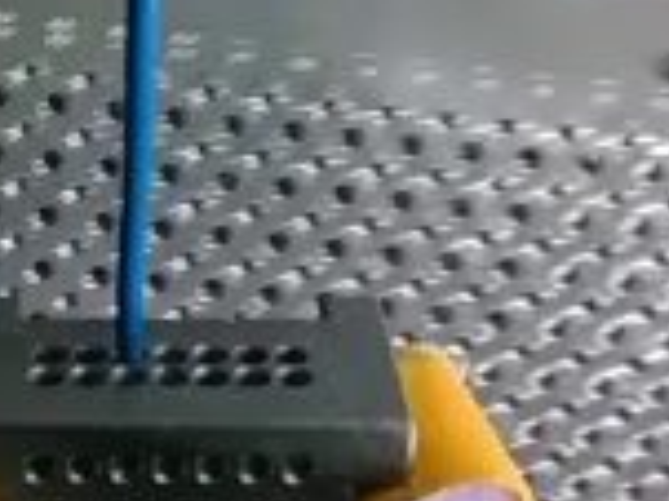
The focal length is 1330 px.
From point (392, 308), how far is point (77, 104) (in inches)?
5.15

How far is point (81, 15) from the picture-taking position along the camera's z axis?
1.391 ft

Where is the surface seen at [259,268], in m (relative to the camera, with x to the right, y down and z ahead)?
(-0.026, 0.006, 0.462)

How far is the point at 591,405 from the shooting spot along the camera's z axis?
495 millimetres

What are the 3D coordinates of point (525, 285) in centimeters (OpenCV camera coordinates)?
(6.5, 1.2, 47.5)

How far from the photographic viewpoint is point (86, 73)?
1.422ft

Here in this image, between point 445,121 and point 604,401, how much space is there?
12.0 centimetres

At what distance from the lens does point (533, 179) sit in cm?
46.2

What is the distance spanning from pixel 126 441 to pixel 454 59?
33.4 centimetres

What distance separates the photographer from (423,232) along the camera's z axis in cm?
46.6

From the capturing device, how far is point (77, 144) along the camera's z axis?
440 millimetres

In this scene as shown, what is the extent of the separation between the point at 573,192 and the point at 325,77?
94 mm

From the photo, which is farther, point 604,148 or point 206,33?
point 604,148

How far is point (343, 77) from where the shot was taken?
0.442 metres

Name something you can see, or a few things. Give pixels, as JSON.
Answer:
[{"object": "connector", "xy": [175, 392]}]

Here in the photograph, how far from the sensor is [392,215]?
461 millimetres

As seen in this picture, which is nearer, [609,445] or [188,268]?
[188,268]
